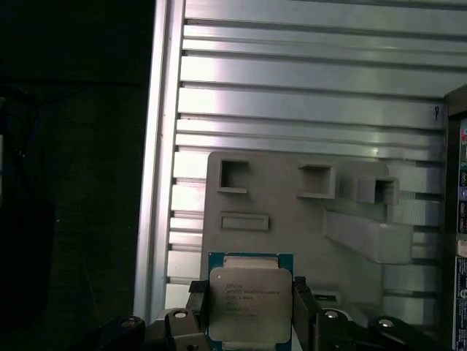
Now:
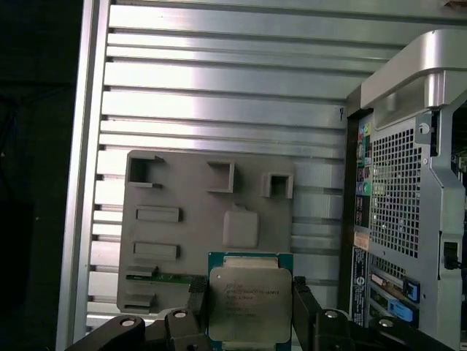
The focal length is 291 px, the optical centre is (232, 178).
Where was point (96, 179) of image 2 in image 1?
[172, 183]
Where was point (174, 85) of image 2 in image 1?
[256, 82]
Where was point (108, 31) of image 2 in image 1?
[183, 23]
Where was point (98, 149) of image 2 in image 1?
[174, 150]
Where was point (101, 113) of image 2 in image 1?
[177, 111]
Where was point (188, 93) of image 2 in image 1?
[272, 90]
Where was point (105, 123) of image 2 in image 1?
[181, 122]
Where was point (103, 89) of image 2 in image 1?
[179, 85]
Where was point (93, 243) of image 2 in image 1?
[169, 253]
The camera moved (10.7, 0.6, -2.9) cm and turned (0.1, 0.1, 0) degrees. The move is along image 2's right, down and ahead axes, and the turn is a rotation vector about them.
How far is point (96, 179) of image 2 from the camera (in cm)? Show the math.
In image 1: (172, 183)
Lens distortion: small
Corrected for the turn = (172, 183) rotated by (-0.1, -0.1, 0) degrees = (171, 184)
Parallax in x = 171 − 96 = 75 px
Pixels from centre = 171 − 232 = -61 px
Depth = (focal length × move right − pixels from centre × move ahead) / parallax = (291 × 10.7 − (-61) × (-2.9)) / 75 = (3113.7 − 176.9) / 75 = 2936.8 / 75 = 39.2 cm
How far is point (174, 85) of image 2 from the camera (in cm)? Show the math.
In image 1: (256, 82)
Lens distortion: small
Corrected for the turn = (256, 82) rotated by (-0.1, -0.1, 0) degrees = (255, 83)
Parallax in x = 255 − 174 = 81 px
Pixels from centre = 255 − 232 = 23 px
Depth = (focal length × move right − pixels from centre × move ahead) / parallax = (291 × 10.7 − 23 × (-2.9)) / 81 = (3113.7 − (-66.7)) / 81 = 3180.4 / 81 = 39.3 cm
